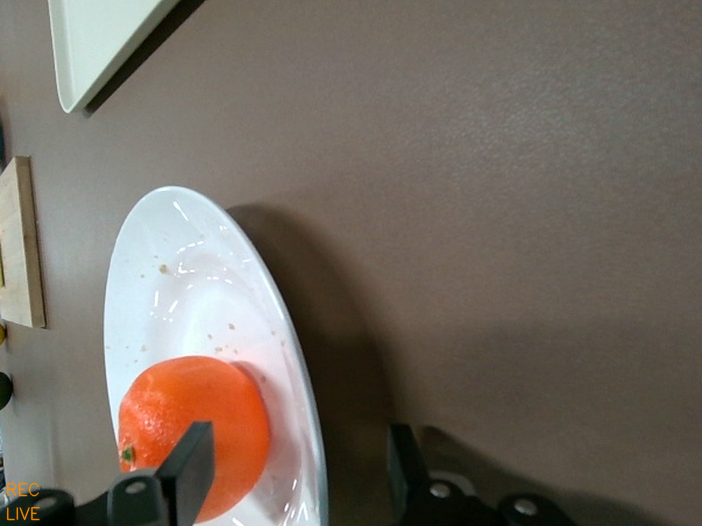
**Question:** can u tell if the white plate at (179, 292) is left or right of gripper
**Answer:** left

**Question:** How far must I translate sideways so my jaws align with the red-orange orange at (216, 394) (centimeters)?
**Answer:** 4.0 left

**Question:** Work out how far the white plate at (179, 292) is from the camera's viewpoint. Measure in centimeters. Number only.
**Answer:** 26.1

